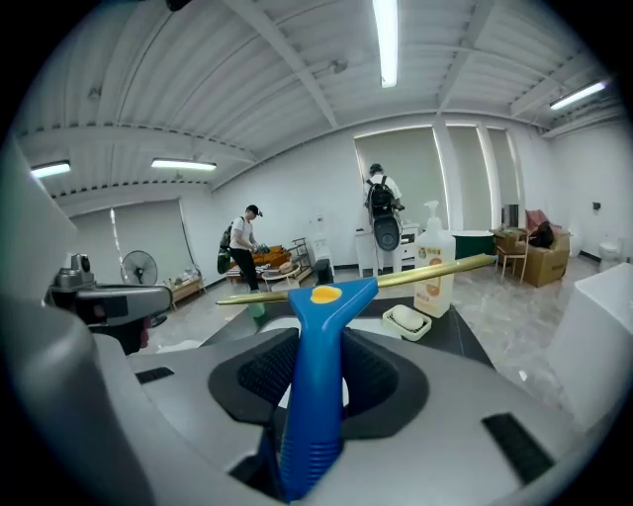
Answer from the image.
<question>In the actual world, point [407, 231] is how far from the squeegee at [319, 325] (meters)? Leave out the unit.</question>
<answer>2.59</answer>
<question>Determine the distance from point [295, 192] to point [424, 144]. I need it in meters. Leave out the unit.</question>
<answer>2.85</answer>
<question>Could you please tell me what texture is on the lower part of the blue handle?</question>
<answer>Raised horizontal ridges</answer>
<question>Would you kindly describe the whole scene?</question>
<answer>A gripper holds a blue-handled tool with a long yellowish bar across its top, in front of a dark surface with a pump bottle and a soap dish. Behind it is a bright white room with a shiny floor, where two people wearing backpacks are standing. A fan, some furniture, cardboard boxes and a toilet can also be seen around the room.</answer>
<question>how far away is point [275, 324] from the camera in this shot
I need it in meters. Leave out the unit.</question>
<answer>0.51</answer>
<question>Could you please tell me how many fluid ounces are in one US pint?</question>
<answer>16 US fluid ounces</answer>
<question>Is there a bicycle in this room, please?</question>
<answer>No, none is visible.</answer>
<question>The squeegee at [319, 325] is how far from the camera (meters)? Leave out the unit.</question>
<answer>0.10</answer>
